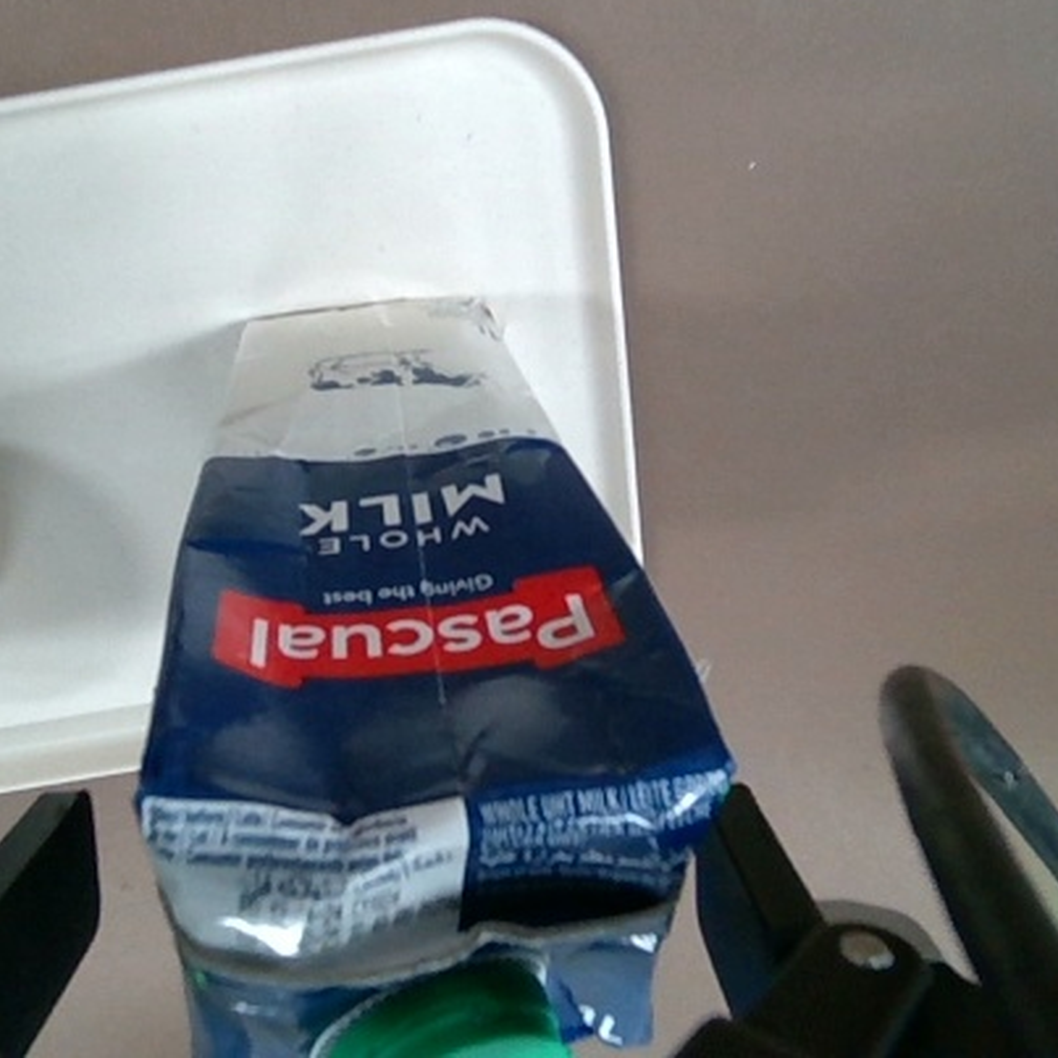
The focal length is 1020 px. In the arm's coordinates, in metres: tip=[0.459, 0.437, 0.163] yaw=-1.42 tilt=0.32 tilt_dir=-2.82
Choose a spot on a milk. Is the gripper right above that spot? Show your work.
Milk: pixel (431, 665)
Where the gripper would land: (391, 406)
Error right in the image ~ 0.006 m
Error up in the image ~ 0.038 m, ignoring height (the point only appears below the landing spot because of the viewpoint)
Image right, in the arm's axes = (cos(yaw), sin(yaw)) = (cos(-1.42), sin(-1.42)) = (0.150, -0.989)
Image up, in the arm's axes = (-sin(yaw), cos(yaw)) = (0.989, 0.150)
Move = error right * image right + error up * image up = 0.006 * (0.150, -0.989) + 0.038 * (0.989, 0.150) = (0.038, 0.000) m
Goal = tip + move = (0.459, 0.437) + (0.038, 0.000) = (0.497, 0.437) m
Length of the move = sqrt(0.038**2 + 0.000**2) = 0.038 m
Lined up (within 0.02 m)? 0.038 >= 0.02, so no
